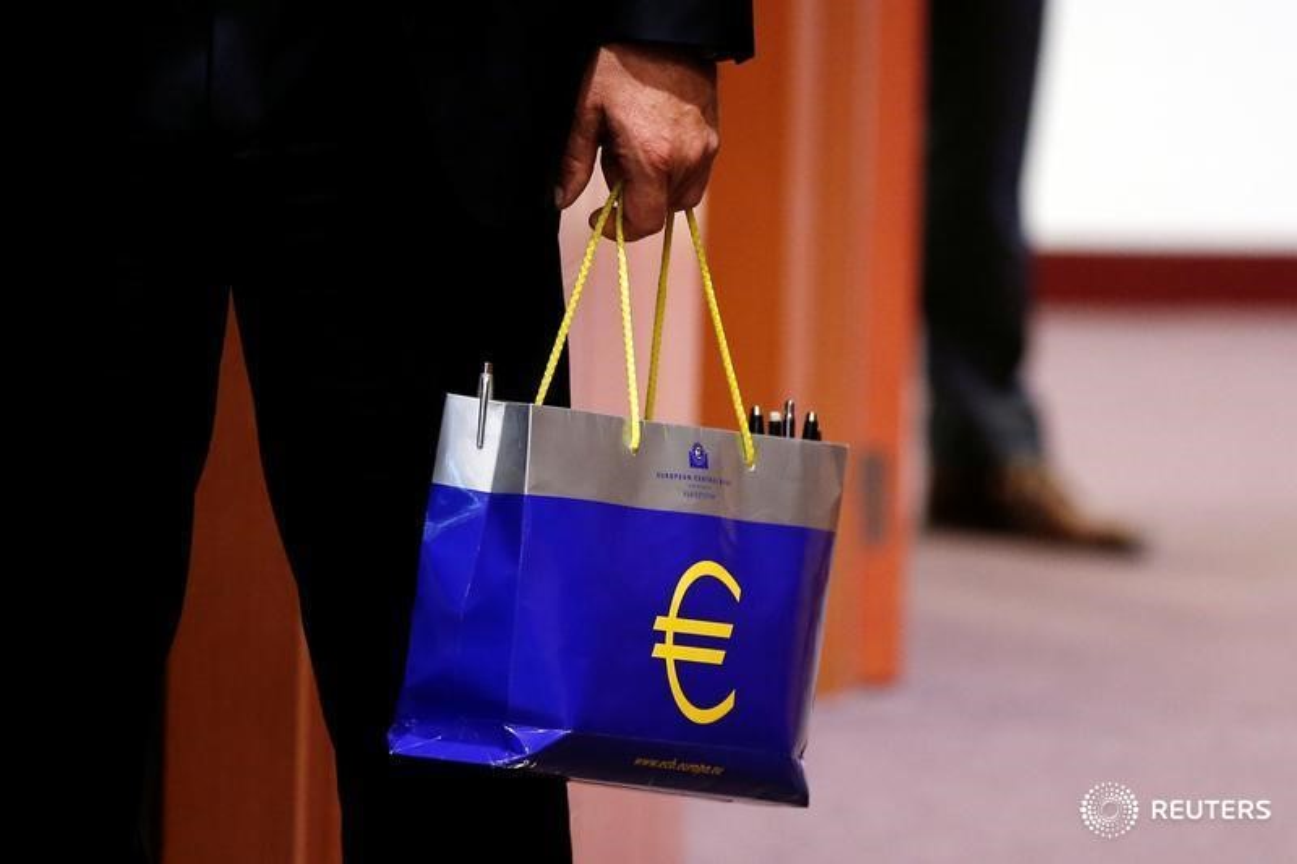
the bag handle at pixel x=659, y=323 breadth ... 0.1 metres.
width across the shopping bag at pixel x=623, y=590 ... 0.2 metres.
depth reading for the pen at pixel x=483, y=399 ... 1.7 metres.
